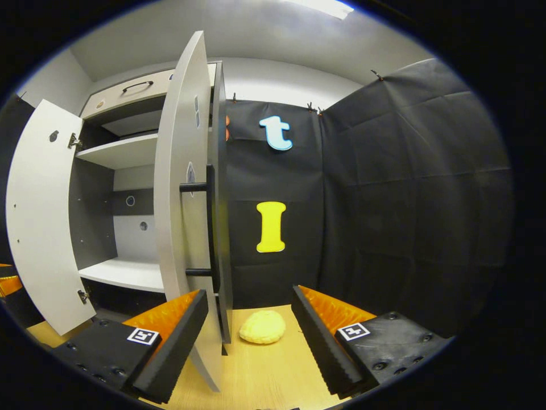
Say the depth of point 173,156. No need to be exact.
5 in or so.
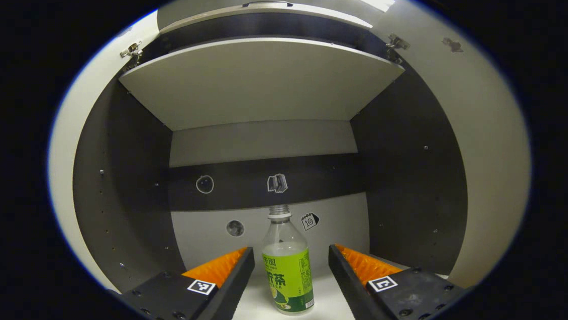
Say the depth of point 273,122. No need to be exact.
16 in or so.
